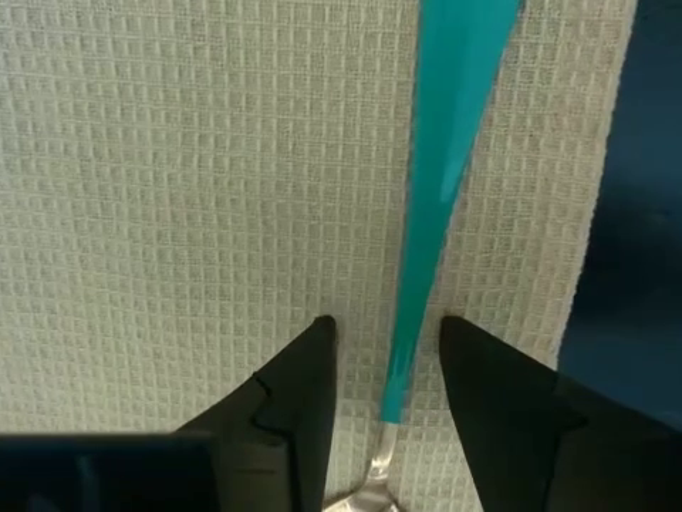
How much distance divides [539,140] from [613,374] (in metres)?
0.061

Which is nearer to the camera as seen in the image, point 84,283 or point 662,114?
point 662,114

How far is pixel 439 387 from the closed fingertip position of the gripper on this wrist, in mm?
18

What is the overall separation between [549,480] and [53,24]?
12.3 cm

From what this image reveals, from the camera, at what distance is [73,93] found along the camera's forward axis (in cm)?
10.1

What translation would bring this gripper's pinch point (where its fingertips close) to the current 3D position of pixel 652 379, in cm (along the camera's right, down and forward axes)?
(6.4, 1.0, 0.0)

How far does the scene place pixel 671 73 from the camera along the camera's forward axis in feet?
0.290

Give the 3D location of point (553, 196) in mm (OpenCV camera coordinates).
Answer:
(45, -13, 96)

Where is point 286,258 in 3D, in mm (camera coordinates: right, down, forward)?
(-12, 1, 106)

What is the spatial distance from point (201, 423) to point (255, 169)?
0.057 m

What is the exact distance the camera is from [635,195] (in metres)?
0.096

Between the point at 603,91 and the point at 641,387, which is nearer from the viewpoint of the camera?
the point at 603,91

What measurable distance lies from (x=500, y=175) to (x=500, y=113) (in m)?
0.013

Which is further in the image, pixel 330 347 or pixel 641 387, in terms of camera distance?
pixel 641 387

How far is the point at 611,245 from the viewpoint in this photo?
0.100 metres

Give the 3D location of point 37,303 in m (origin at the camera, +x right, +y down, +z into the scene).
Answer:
(-0.078, 0.012, 0.118)

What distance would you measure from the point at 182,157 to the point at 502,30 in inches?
2.77

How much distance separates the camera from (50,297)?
118 millimetres

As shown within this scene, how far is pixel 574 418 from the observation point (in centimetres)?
6.0

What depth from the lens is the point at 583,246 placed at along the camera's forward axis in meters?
0.098

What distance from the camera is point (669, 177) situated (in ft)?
0.310

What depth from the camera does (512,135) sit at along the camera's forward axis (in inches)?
3.71

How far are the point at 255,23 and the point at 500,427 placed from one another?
87 millimetres

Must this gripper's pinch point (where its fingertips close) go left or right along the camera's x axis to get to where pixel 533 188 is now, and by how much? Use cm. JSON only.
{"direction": "right", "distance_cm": 2.9}

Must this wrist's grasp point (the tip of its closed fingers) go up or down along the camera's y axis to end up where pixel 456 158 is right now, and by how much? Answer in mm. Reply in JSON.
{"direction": "up", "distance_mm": 40}
